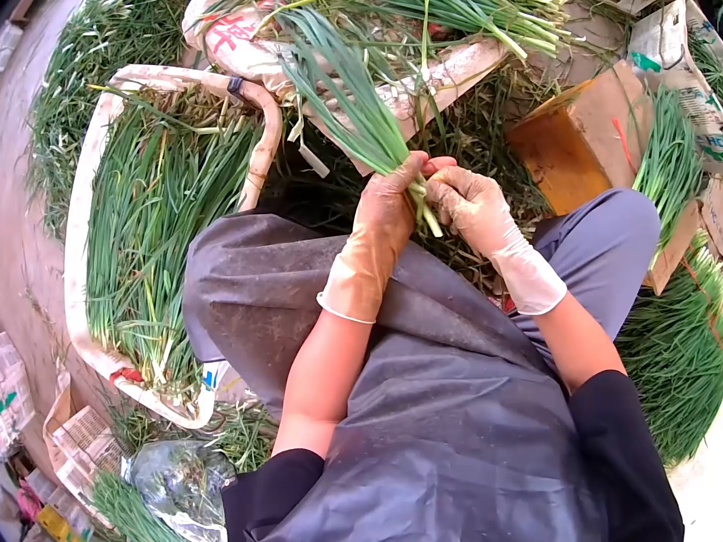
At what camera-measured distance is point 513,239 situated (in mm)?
289

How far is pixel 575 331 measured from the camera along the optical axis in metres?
0.280

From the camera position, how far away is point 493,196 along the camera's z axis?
28.7 centimetres

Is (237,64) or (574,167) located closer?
(237,64)

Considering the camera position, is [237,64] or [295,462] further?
[237,64]

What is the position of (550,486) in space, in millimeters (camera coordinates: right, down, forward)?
(130, 157, 150)

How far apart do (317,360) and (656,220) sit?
0.515 metres

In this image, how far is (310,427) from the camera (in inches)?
12.66

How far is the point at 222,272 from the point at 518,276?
12.55 inches

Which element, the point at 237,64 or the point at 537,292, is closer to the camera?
the point at 537,292

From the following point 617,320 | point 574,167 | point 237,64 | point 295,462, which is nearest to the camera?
point 295,462

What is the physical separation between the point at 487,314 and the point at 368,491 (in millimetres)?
317

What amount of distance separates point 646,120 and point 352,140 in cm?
63.9

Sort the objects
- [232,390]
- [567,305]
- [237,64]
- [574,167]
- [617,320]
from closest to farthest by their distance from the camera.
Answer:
1. [567,305]
2. [617,320]
3. [237,64]
4. [574,167]
5. [232,390]

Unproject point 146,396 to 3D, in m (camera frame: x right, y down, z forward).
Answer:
(-0.484, 0.264, 0.517)

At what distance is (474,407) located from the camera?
231mm

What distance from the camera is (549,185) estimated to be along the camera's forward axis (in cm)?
68.1

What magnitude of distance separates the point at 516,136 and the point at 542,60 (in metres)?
0.341

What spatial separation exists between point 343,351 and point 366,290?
2.94 inches

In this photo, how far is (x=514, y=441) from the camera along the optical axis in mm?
192

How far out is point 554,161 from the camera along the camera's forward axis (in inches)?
23.61

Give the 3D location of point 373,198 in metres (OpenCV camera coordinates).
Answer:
(0.012, -0.077, 0.323)

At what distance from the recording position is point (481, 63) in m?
0.366
